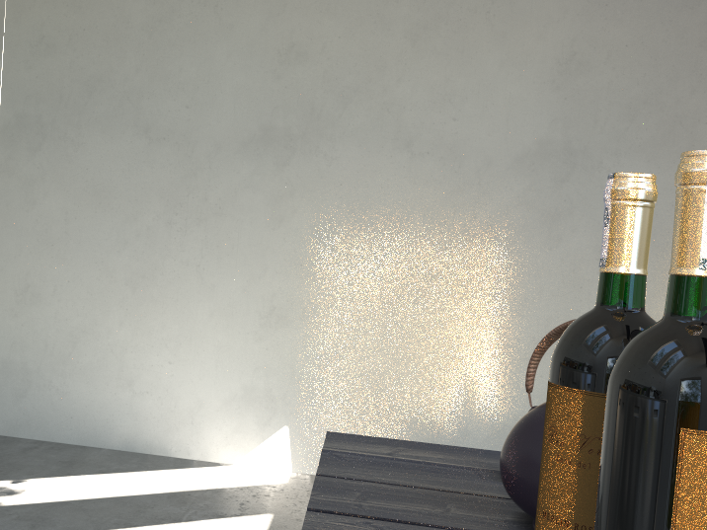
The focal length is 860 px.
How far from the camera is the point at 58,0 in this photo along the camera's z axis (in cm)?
431

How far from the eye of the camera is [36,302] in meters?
4.31

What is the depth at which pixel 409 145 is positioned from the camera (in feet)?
14.0

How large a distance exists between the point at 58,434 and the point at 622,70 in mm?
3272

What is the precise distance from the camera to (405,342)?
4.28 metres

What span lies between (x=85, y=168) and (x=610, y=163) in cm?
253

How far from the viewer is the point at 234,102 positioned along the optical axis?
4295mm

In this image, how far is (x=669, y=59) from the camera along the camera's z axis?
14.0 feet

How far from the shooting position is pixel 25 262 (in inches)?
170

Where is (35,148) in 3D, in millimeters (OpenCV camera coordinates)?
(-1639, -612, 4310)

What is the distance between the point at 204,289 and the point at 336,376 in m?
0.78

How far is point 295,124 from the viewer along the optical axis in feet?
14.1

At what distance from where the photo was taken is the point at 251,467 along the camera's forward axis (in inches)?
169

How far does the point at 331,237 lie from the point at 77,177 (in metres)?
1.34

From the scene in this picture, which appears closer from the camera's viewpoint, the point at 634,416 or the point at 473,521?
the point at 634,416

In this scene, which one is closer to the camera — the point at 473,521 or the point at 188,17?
the point at 473,521

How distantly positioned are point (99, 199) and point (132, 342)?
756mm

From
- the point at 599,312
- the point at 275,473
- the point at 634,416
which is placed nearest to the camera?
the point at 634,416

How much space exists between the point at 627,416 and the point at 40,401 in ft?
13.8

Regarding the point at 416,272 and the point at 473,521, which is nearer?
the point at 473,521

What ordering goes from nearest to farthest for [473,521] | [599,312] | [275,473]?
1. [599,312]
2. [473,521]
3. [275,473]

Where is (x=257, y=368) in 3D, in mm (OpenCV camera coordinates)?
(-485, 518, 4290)

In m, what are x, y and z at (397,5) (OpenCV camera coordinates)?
(0.21, -1.24, 4.28)
